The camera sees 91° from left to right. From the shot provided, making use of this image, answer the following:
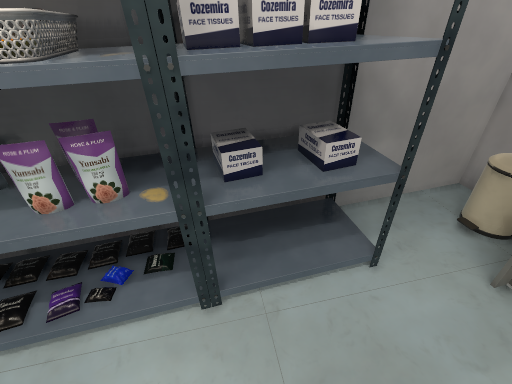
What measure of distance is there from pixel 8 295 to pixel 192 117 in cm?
101.8

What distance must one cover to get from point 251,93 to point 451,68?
101.2 cm

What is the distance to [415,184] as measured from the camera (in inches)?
64.21

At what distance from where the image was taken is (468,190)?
165.5 centimetres

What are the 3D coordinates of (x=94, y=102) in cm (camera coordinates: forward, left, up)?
(94.3, 60.0, 33.2)

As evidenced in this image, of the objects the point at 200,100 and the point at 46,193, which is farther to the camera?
the point at 200,100

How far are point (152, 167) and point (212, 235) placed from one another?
1.485 feet

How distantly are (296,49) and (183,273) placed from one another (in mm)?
918

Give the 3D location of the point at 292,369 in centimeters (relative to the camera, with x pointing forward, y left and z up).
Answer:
(83.6, -12.0, -58.4)

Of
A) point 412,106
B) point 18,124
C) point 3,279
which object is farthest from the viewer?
point 412,106

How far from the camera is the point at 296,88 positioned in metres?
1.11

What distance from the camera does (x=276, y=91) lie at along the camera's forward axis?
42.94 inches

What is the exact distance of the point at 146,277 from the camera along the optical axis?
1.06 metres

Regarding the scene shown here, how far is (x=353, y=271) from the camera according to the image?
45.37 inches

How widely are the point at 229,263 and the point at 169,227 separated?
1.388 ft

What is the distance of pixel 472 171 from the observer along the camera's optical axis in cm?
163.2

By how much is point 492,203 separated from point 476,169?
0.49 m

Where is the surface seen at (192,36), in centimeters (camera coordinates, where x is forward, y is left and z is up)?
(63.4, 15.9, 38.8)

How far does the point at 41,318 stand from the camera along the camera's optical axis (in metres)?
0.92

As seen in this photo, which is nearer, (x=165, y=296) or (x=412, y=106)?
(x=165, y=296)

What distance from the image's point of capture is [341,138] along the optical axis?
0.88 meters

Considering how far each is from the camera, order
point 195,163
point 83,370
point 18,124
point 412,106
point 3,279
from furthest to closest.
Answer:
point 412,106 → point 3,279 → point 18,124 → point 83,370 → point 195,163

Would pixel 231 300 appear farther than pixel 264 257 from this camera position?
No
